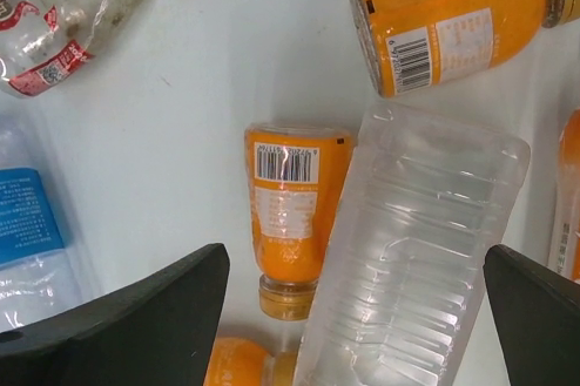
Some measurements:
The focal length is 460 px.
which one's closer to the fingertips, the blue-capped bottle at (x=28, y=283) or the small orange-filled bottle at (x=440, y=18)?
small orange-filled bottle

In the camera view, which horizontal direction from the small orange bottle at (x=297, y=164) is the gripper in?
right

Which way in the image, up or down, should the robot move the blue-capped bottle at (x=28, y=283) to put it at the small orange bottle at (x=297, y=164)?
up

